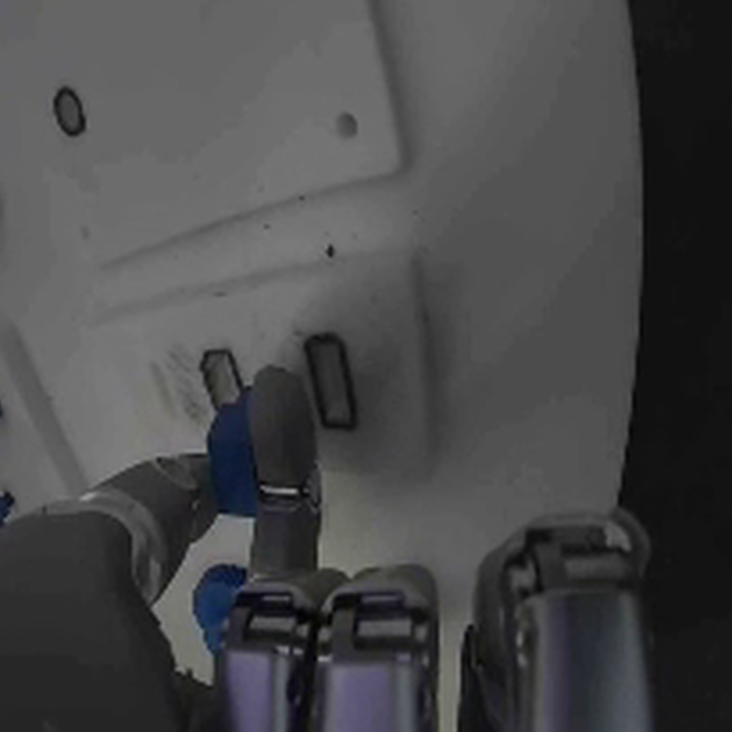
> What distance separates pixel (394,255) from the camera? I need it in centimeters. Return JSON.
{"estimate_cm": 12}
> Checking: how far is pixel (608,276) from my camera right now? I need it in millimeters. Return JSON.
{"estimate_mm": 112}
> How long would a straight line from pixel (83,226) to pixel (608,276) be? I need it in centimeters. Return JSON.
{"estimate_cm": 15}
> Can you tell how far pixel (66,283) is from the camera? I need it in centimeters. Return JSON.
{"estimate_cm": 17}
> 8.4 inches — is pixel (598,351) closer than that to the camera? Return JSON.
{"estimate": true}
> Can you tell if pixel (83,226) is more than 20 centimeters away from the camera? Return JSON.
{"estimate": false}
